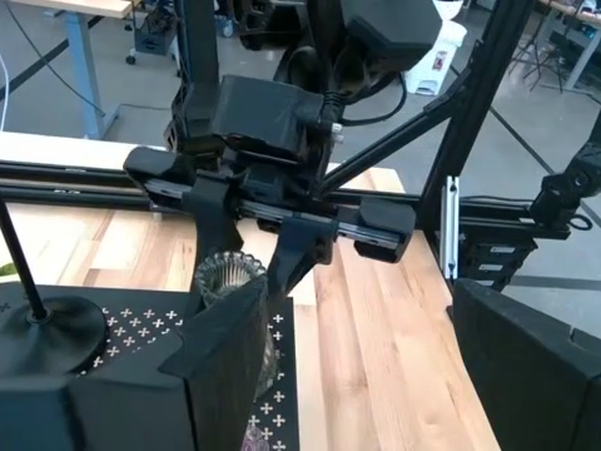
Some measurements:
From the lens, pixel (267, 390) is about 0.272 metres away.
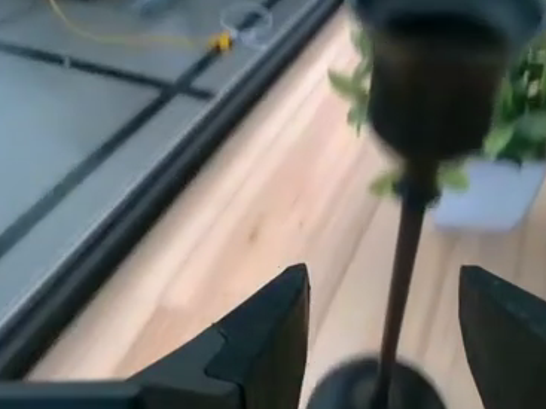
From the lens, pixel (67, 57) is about 2.210 metres away.
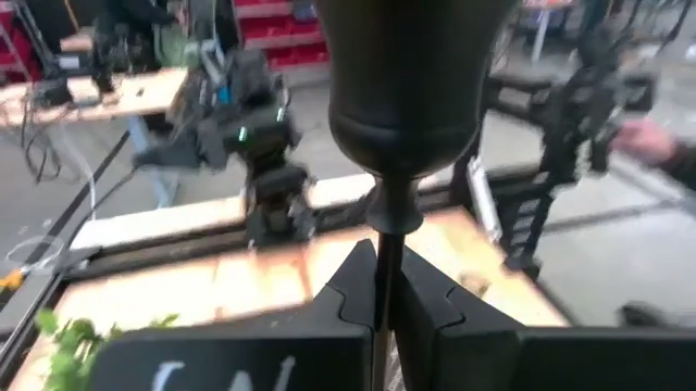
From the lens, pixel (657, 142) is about 0.606 metres away.
